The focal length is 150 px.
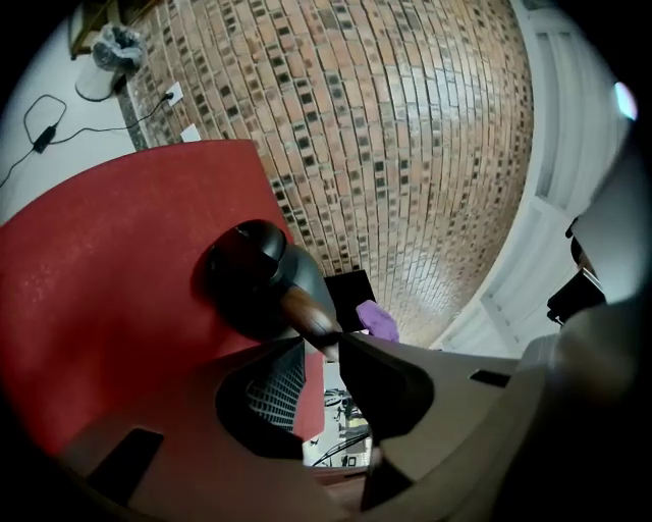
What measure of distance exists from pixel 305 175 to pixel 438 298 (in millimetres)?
1716

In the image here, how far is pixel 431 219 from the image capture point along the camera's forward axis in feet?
2.592

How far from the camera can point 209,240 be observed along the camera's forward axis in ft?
0.592

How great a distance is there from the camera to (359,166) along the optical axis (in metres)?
0.619

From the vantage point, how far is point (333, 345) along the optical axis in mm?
97

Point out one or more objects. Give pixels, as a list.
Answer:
- kettle (255,275)

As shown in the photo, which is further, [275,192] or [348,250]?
[348,250]

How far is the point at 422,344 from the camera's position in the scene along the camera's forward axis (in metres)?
2.478

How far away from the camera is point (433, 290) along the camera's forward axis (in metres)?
1.261

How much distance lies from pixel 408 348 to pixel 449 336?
417.9 centimetres

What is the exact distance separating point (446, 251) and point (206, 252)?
1.335m

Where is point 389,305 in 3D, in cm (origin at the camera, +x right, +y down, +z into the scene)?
(66.2, 48.1, 136.2)

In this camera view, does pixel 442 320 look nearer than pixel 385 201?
No

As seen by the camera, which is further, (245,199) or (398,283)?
(398,283)

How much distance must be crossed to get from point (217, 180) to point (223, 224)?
0.248ft

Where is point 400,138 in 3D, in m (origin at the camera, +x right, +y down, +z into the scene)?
(0.351, -0.514, 0.530)

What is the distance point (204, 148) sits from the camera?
176 mm

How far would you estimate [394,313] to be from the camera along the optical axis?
148.9 cm
